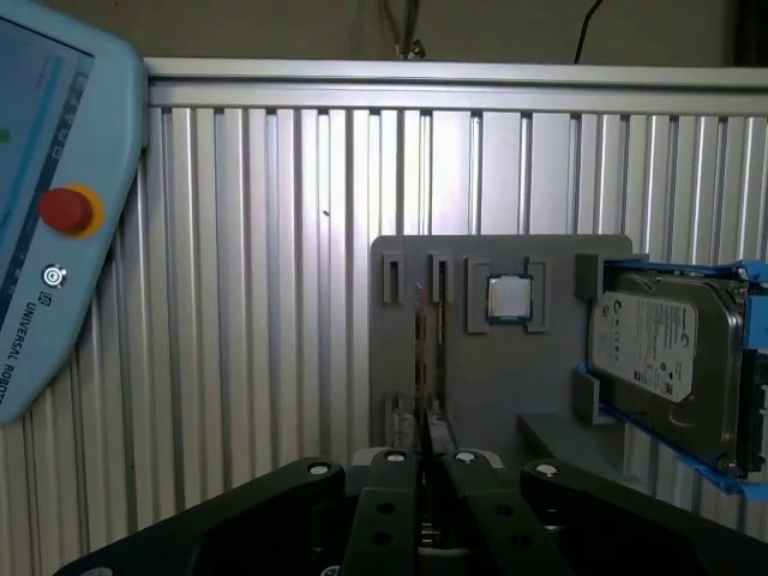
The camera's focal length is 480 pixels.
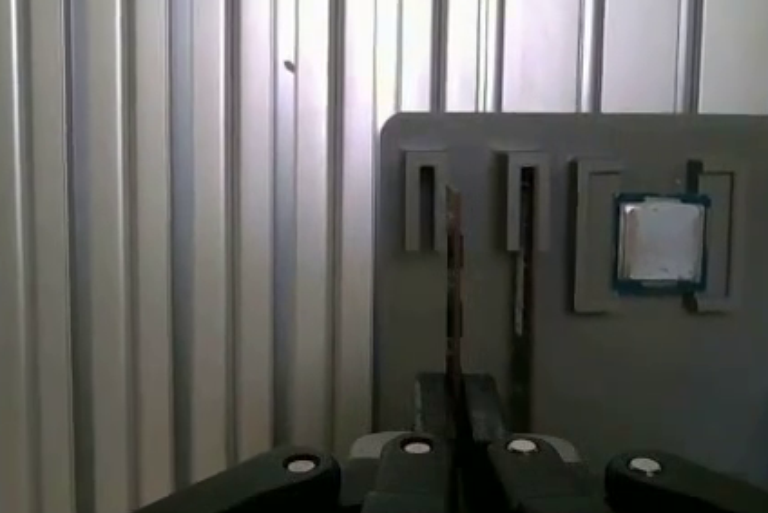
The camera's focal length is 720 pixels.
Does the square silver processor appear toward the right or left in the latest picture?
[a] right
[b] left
[a] right
